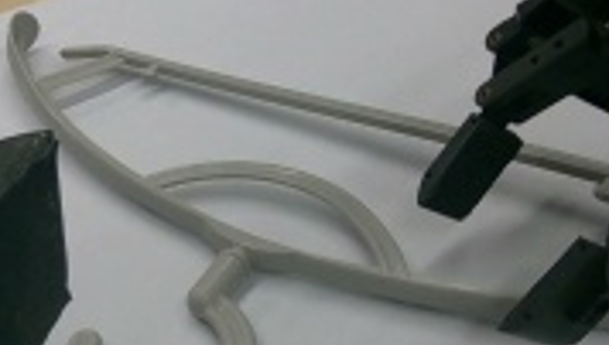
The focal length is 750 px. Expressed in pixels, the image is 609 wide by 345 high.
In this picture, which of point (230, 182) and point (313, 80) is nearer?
point (230, 182)

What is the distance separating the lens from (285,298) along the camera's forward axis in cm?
27.8

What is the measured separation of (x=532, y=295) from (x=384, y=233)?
8.3 centimetres

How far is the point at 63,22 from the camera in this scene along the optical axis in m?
0.461

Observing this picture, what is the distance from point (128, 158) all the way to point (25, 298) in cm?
26.5

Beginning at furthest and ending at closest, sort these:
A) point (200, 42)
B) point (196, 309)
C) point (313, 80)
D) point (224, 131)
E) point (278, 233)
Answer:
point (200, 42), point (313, 80), point (224, 131), point (278, 233), point (196, 309)

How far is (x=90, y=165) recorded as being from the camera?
0.340 m

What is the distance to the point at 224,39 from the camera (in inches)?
17.37

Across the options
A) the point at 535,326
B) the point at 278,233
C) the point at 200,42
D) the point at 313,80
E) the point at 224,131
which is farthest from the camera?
the point at 200,42

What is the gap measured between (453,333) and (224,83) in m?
0.183

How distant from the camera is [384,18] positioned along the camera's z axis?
1.522 ft

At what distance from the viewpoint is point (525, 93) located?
25.3 centimetres

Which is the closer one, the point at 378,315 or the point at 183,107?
the point at 378,315

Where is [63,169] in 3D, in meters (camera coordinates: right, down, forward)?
(-0.111, -0.002, 0.340)

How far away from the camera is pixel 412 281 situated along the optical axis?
274 millimetres

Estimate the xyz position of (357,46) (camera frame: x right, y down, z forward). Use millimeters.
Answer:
(31, -75, 436)

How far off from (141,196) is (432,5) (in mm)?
255

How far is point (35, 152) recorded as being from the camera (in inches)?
3.63

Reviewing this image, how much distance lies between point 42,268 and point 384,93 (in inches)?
12.40

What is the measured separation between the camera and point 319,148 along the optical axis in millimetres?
353

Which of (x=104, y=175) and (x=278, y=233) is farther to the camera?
(x=104, y=175)

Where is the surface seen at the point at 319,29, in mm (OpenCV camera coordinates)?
(9, -89, 452)

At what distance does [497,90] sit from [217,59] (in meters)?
0.206
